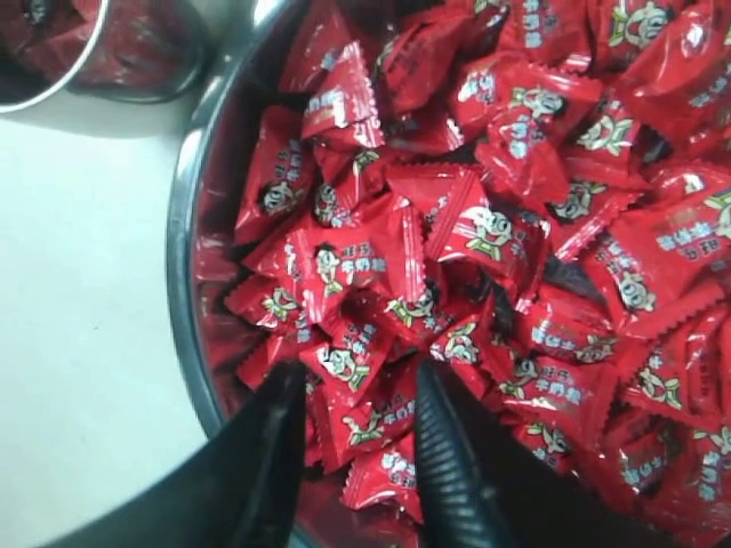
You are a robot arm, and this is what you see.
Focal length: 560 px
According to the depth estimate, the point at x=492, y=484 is seven centimetres from the camera.
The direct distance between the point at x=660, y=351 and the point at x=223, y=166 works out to fourteen centimetres.
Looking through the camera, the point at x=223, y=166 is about eighteen centimetres away.
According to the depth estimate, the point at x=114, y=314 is twenty-three centimetres from the camera.
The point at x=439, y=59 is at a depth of sixteen centimetres.
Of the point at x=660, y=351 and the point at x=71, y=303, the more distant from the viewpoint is the point at x=71, y=303.
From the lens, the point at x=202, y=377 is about eighteen centimetres away.
